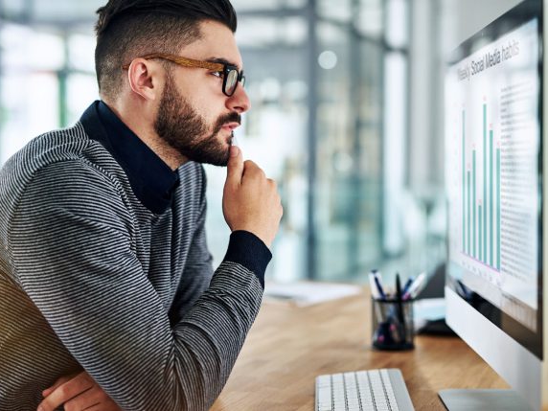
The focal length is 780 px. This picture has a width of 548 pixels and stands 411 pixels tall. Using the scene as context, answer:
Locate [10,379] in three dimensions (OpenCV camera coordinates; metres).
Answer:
(-0.40, 0.26, 1.18)

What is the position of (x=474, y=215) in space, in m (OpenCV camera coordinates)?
(0.32, 0.02, 1.22)

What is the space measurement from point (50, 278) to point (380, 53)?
17.8 ft

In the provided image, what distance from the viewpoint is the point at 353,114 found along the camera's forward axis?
5.75 m

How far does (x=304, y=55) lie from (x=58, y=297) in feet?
14.9

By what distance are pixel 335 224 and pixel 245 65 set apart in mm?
1338

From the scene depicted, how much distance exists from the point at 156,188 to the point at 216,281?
0.20 metres

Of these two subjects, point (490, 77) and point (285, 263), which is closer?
point (490, 77)

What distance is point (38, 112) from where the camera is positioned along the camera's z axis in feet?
18.0

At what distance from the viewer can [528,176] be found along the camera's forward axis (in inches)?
36.1

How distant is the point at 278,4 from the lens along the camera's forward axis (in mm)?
5445

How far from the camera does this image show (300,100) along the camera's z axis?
5402mm

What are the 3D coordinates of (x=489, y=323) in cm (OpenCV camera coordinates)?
(32, 17, 115)

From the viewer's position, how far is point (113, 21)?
136 centimetres

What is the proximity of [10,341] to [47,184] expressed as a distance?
259 millimetres

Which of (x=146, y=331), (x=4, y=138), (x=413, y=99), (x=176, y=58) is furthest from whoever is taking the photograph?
(x=413, y=99)

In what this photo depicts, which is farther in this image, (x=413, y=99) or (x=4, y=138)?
(x=413, y=99)

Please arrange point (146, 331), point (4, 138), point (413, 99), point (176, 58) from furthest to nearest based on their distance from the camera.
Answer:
point (413, 99), point (4, 138), point (176, 58), point (146, 331)

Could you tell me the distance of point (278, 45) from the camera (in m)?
5.38

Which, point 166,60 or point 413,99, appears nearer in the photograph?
point 166,60

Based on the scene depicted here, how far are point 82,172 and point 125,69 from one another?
0.28m

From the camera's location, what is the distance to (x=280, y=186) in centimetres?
536

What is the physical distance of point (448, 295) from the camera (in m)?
1.49
